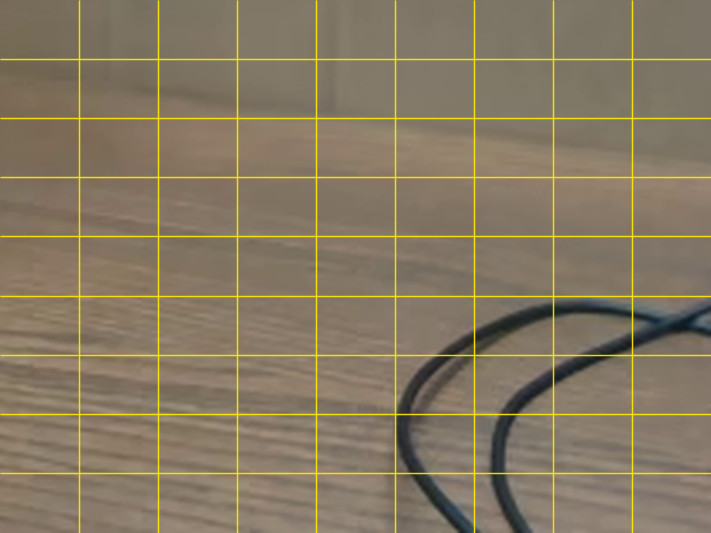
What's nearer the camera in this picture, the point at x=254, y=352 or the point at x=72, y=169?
The point at x=254, y=352
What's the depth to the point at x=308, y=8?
Approx. 63.3 cm
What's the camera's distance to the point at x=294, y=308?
Approx. 47.5 cm
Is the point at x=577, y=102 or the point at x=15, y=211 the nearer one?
The point at x=15, y=211
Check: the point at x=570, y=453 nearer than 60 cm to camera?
Yes
